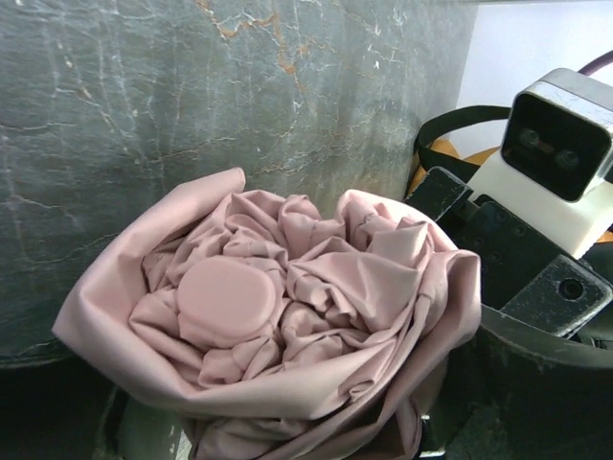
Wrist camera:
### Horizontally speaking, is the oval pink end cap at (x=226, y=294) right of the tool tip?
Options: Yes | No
No

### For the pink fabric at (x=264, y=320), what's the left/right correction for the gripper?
0.007m to the left

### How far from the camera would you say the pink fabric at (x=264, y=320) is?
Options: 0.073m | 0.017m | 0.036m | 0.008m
0.073m

